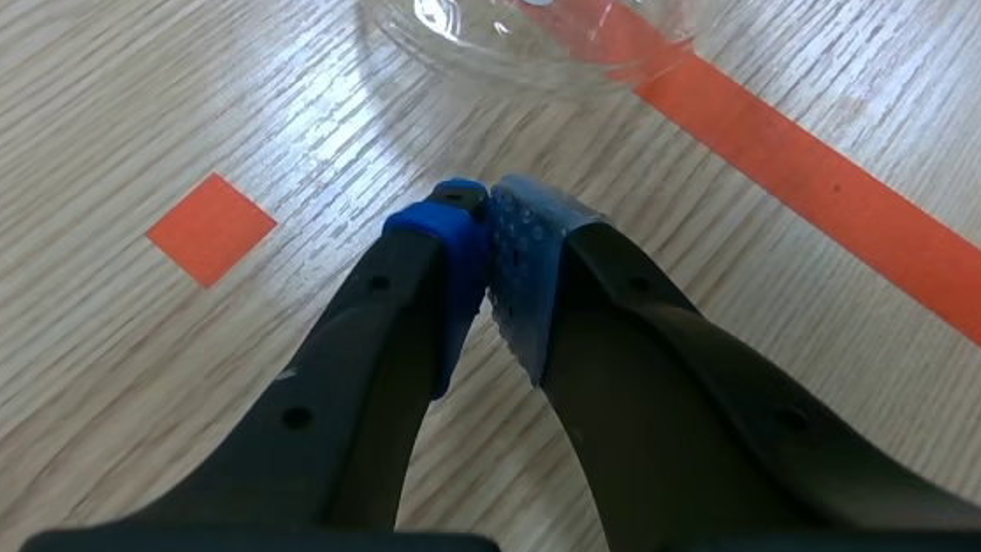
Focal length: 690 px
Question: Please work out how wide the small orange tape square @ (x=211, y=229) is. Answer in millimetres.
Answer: Looks like 19 mm.

